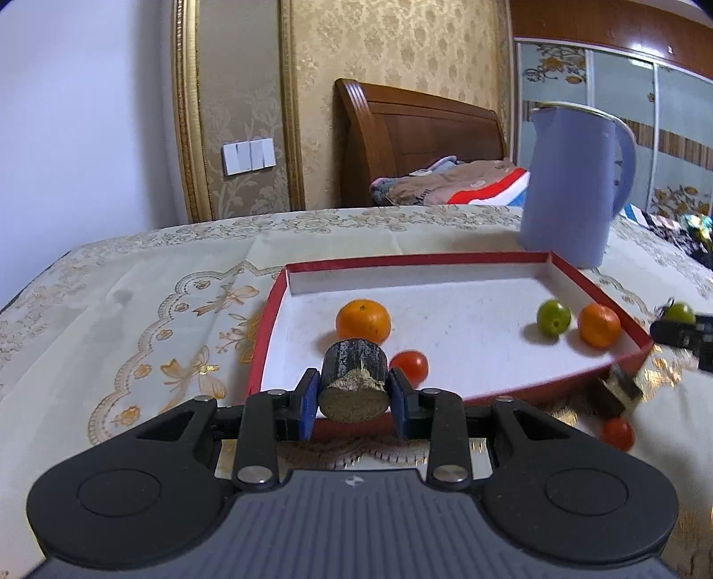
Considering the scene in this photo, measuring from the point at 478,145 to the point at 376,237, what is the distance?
6.036 feet

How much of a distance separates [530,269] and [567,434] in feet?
1.100

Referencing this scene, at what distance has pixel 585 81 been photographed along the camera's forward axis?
217.8cm

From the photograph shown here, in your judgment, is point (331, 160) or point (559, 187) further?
point (331, 160)

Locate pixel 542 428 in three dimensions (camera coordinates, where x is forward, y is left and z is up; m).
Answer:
(0.076, -0.052, -0.036)

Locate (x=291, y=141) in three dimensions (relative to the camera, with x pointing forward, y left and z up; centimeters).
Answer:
(97.2, 19.6, 49.4)

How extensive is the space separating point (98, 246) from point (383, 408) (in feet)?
2.296

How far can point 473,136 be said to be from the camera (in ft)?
6.019

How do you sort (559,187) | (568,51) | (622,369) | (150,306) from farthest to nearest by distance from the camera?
(568,51)
(559,187)
(150,306)
(622,369)

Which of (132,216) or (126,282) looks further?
(132,216)

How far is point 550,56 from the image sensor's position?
7.523ft

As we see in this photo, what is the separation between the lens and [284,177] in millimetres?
1008

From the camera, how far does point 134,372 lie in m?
0.241

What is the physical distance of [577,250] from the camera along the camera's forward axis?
1.282ft

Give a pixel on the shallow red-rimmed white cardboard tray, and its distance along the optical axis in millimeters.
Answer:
[446, 259], 345 millimeters

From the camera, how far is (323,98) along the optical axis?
1.057 m

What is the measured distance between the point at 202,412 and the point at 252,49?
1.039 m

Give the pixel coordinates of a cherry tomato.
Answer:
(410, 365)

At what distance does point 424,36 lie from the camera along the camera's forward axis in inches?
53.43
